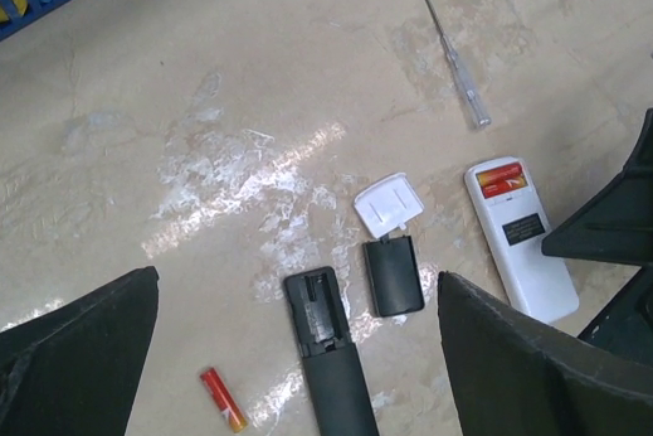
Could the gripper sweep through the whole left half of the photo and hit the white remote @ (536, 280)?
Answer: no
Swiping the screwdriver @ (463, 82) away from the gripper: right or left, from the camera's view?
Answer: right
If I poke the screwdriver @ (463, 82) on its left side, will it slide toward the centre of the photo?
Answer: no
